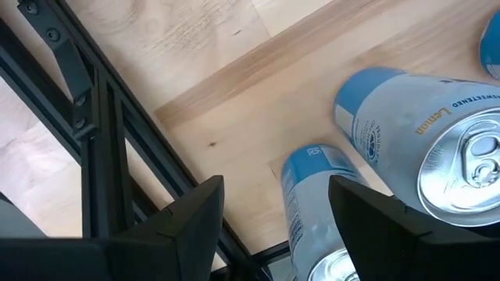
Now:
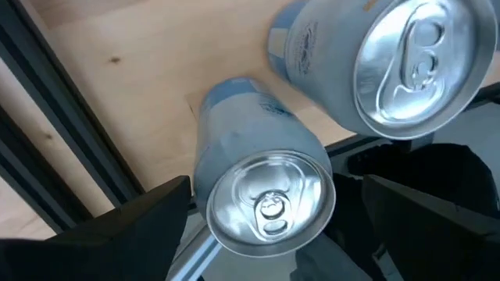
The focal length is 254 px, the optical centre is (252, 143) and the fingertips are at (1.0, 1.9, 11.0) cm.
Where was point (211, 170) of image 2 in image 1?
[306, 255]
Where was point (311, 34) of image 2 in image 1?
[375, 138]
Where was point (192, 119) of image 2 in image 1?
[275, 180]
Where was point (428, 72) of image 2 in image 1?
[492, 173]
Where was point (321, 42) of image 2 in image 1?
[386, 152]
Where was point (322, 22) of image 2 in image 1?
[384, 132]
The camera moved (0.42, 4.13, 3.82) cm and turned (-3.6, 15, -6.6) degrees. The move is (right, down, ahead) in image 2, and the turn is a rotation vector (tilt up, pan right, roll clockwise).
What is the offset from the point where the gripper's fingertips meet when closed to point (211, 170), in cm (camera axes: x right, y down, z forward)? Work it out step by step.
In image 1: (306, 255)
Lens distortion: small
Corrected for the turn = (306, 255) rotated by (3.6, -15, 6.6) degrees = (227, 236)
Parallax in y = 236 - 170 = 66 px
Pixels from centre = 236 - 143 = 93 px
Depth = (focal length · move down - pixels from centre · move ahead) / parallax = (254 · 4.13 - 93 · 3.82) / 66 = (1049.02 - 355.26) / 66 = 693.76 / 66 = 10.5 cm
Right of the camera = (x - centre x) · depth / focal length = (211 - 252) · 10.5 / 254 = -1.7 cm
Down from the camera = (y - centre y) · depth / focal length = (170 - 143) · 10.5 / 254 = 1.1 cm
Offset = (right, down, depth) - fingertips = (-1.7, 1.1, 10.5) - (1.0, 1.9, 11.0) = (-2.7, -0.8, -0.5) cm
Would closing now pinch that exact spot? maybe
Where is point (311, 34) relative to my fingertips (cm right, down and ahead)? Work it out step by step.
In image 1: (375, 138)
Lens distortion: small
Corrected for the turn = (375, 138) rotated by (3.6, -15, 6.6) degrees = (302, 132)
Parallax in y = 132 - 34 = 98 px
Pixels from centre = 132 - 143 = -11 px
Depth = (focal length · move down - pixels from centre · move ahead) / parallax = (254 · 4.13 - (-11) · 3.82) / 98 = (1049.02 - (-42.02)) / 98 = 1091.04 / 98 = 11.1 cm
Right of the camera = (x - centre x) · depth / focal length = (311 - 252) · 11.1 / 254 = 2.6 cm
Down from the camera = (y - centre y) · depth / focal length = (34 - 143) · 11.1 / 254 = -4.8 cm
Offset = (right, down, depth) - fingertips = (2.6, -4.8, 11.1) - (1.0, 1.9, 11.0) = (1.6, -6.7, 0.1) cm
Would closing now pinch that exact spot? no
